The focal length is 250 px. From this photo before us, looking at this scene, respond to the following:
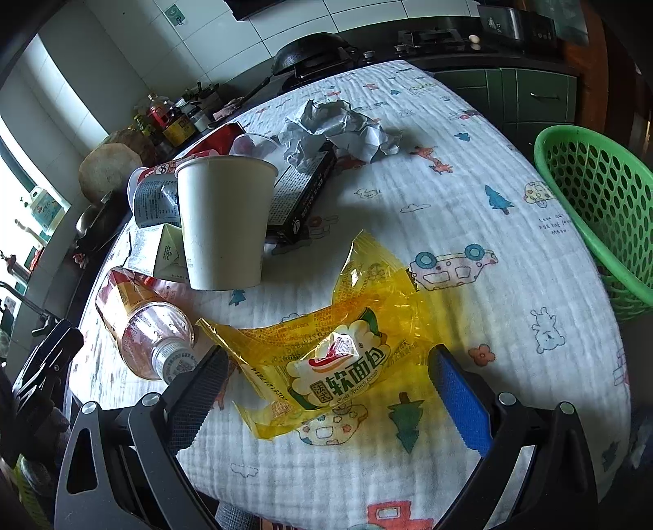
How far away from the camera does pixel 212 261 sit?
0.469 feet

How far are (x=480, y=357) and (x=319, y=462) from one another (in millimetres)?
98

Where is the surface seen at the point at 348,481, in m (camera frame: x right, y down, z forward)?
(0.012, 0.102, 0.095)

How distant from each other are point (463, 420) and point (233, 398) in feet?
0.44

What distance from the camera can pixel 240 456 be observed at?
4.72 inches

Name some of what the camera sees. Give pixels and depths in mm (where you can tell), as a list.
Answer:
- yellow bread wrapper [339,351]: 101 mm
- green basket [600,204]

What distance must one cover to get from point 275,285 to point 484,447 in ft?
0.53

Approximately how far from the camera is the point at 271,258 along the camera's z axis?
19.7 cm

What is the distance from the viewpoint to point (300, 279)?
17.4 centimetres

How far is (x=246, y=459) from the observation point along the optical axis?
11.8cm

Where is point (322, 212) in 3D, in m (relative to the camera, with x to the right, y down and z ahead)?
(-0.003, -0.054, 0.203)

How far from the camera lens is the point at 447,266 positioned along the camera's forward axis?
0.447ft

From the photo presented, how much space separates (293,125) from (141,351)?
0.22 m

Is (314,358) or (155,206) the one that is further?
(155,206)

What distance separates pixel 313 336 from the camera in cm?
12.1

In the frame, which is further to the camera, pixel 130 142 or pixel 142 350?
pixel 130 142

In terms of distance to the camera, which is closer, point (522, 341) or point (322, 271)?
point (522, 341)

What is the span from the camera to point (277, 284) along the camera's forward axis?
180 mm
